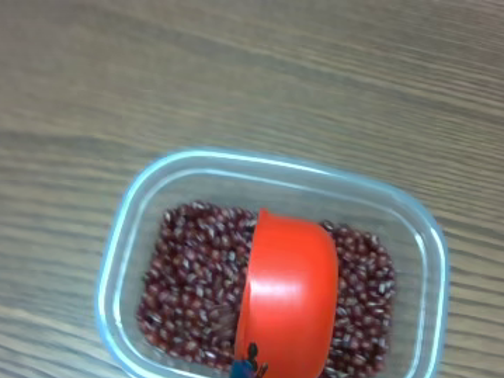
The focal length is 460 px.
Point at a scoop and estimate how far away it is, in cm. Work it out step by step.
Pixel: (287, 321)
Endpoints: (243, 295), (334, 311)
Size in the image = √((334 − 243)² + (311 − 295)²) = 92 px
Real size ≈ 2.9 cm
Depth = focal length × real size ÷ size in the image = 460 × 2.9 ÷ 92 = 14.5 cm
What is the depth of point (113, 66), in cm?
31.5
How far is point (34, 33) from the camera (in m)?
0.319
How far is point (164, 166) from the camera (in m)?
0.217
